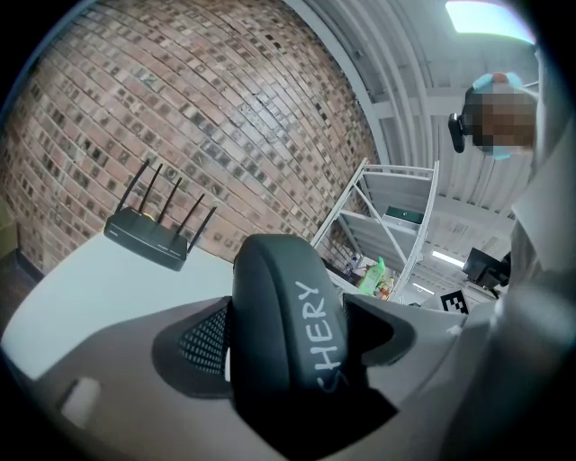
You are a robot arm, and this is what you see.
Input: From where the camera stands, is point 367,246 or point 284,150 closer?
Output: point 284,150
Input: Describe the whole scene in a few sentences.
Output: A dark object with light lettering on it is in the middle of a wide-angle view, above a pale tabletop. A black device with four antennas sits on the table in front of a brick wall. On the right are a white metal shelving frame, a corrugated ceiling with bright lights, and part of a person whose face is blurred.
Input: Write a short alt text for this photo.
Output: Fisheye view of a dark, lettered object in front of a white table, with a brick wall and metal shelving behind.
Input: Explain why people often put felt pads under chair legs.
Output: Felt pads help keep chair legs from scratching the floor and make the chairs quieter to move.
Input: Depth of the case at 289,315 from the viewer? Round it.
Output: about 3 inches
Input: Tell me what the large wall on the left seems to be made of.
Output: The wall seems to be made of reddish-brown and tan bricks with pale mortar.
